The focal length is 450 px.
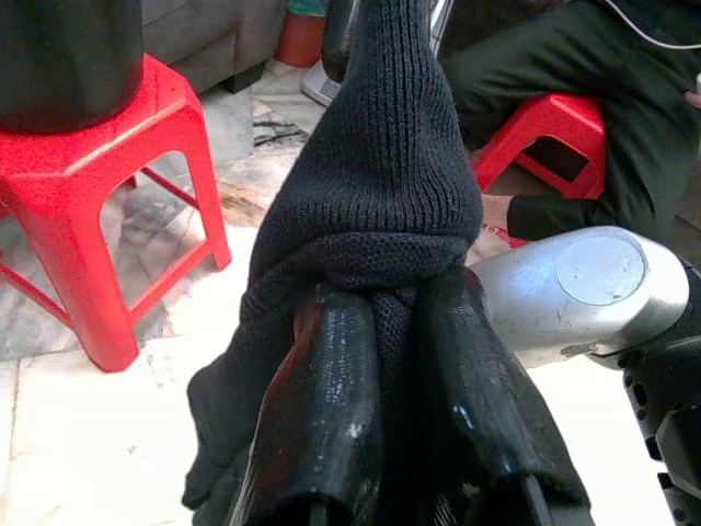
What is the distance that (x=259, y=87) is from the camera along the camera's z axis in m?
1.269

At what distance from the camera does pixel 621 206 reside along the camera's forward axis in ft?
2.762

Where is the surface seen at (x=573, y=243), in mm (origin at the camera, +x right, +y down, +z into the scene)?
(140, -12, 280)

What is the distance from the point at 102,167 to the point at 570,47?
82.1 centimetres

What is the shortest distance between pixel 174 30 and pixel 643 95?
896 millimetres

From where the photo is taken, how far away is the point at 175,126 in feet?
1.951

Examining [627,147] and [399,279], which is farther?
[627,147]

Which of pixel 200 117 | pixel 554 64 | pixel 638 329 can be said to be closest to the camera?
pixel 638 329

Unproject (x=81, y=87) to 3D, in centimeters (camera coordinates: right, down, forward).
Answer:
(-28.6, -18.6, 47.1)

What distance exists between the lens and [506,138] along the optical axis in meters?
0.972

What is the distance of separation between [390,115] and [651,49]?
0.978m

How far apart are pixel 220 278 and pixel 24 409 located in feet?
1.254

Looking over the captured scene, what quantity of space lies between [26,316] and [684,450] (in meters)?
0.909

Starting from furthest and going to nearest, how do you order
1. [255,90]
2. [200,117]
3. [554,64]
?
[255,90], [554,64], [200,117]

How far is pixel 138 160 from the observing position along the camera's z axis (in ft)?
1.834

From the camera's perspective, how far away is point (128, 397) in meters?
0.754

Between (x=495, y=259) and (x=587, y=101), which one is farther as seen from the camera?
(x=587, y=101)

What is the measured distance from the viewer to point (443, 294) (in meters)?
0.075

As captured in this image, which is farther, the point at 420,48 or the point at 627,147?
the point at 627,147

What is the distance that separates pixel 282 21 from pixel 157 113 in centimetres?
81.1

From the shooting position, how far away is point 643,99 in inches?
32.79

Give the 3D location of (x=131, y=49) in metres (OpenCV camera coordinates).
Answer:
(-0.242, -0.235, 0.490)

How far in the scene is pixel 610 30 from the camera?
81.6cm
